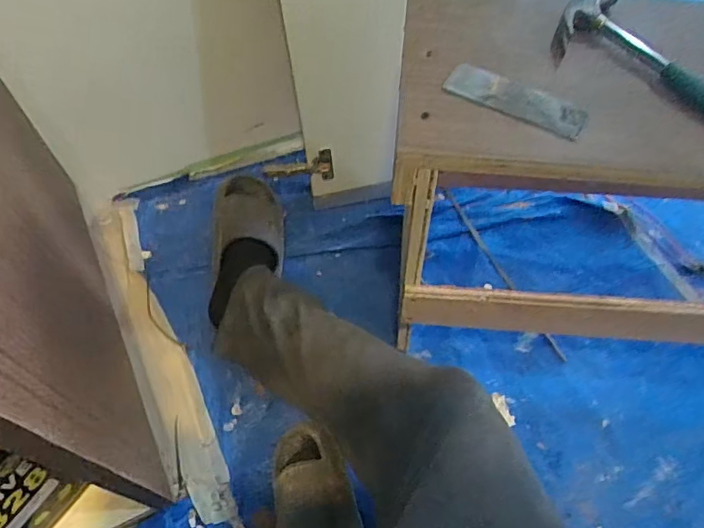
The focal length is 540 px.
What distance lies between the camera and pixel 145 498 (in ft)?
1.850

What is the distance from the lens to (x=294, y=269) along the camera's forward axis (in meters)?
0.926

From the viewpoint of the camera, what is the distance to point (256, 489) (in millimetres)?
720

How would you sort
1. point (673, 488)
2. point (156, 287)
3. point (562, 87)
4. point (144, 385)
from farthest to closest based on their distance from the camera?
point (156, 287), point (144, 385), point (673, 488), point (562, 87)

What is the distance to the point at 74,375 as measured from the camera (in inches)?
20.03

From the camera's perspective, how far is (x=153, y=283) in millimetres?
918

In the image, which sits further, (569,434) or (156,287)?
(156,287)

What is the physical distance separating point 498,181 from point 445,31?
1.279 feet

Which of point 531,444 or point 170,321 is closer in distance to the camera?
point 531,444

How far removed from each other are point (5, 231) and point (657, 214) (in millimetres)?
980

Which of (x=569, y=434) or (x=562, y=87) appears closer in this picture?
(x=562, y=87)

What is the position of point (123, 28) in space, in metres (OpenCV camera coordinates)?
(-0.360, -0.370, 0.895)

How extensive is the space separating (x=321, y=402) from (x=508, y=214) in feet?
1.761

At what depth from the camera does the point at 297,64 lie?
0.886 meters

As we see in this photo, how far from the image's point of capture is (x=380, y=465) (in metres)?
0.523

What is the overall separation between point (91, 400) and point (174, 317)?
368 millimetres

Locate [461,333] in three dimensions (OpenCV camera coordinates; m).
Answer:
(0.175, 0.112, 0.847)

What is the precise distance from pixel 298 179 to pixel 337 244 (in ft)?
0.565

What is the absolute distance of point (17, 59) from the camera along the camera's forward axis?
86.2 cm

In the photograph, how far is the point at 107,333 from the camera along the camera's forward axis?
0.675 meters

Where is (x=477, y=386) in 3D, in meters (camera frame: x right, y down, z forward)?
(0.120, 0.118, 0.506)

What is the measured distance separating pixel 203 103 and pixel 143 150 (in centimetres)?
13.1

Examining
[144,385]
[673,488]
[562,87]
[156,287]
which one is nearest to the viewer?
[562,87]
